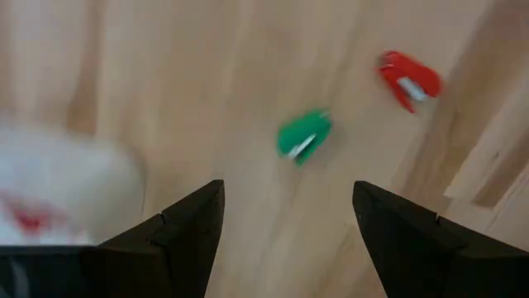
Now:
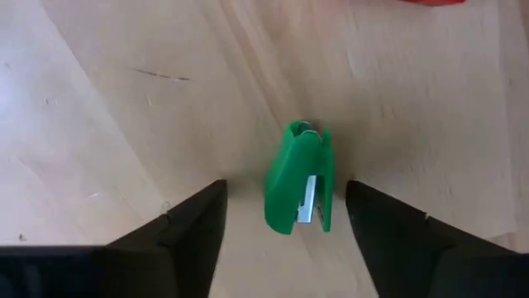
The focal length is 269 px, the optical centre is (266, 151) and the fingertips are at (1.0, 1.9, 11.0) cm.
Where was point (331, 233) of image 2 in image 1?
[301, 168]
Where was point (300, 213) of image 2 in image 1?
[292, 151]
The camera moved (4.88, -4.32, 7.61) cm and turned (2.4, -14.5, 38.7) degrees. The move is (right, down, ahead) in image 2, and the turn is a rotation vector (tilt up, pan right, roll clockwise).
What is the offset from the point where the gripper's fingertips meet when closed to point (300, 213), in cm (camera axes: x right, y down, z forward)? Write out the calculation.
Match in image 1: (292, 151)
Lens distortion: small
Without the rotation = (292, 151) rotated by (-2.4, 14.5, -38.7) degrees = (356, 122)
Parallax in y = 122 - 213 = -91 px
Pixels from centre = 122 - 151 = -29 px
Depth = (focal length · move down - pixels from centre · move ahead) / parallax = (269 · (-4.32) - (-29) · 7.61) / (-91) = (-1162.08 - (-220.69)) / (-91) = -941.39 / (-91) = 10.3 cm
Right of the camera = (x - centre x) · depth / focal length = (300 - 266) · 10.3 / 269 = 1.3 cm
Down from the camera = (y - centre y) · depth / focal length = (213 - 151) · 10.3 / 269 = 2.4 cm
From the fingertips = (right, down, depth) - fingertips = (1.3, 2.4, 10.3) - (1.0, 1.9, 11.0) = (0.3, 0.5, -0.7) cm
Between the fingers? yes
